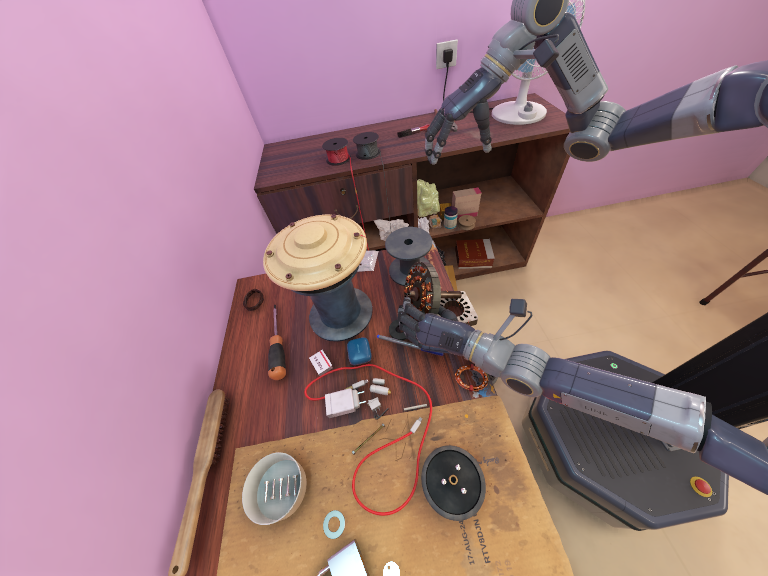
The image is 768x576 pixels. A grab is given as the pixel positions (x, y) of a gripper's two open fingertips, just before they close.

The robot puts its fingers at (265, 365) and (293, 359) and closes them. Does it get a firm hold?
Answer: Yes

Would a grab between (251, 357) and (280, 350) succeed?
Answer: No

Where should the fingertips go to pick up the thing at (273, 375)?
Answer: [[266, 363], [291, 355]]

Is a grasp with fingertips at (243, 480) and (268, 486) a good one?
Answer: Yes

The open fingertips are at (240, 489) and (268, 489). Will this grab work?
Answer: Yes

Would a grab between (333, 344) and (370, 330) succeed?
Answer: No

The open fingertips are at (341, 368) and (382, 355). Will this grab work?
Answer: Yes

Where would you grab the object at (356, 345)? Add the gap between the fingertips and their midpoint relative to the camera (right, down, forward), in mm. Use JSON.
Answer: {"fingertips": [[342, 368], [380, 351]], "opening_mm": 85, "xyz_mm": [-46, 150, 598]}

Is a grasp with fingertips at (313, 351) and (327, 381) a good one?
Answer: Yes

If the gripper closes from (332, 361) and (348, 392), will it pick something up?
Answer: No

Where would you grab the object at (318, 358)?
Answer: [[309, 370], [334, 358]]

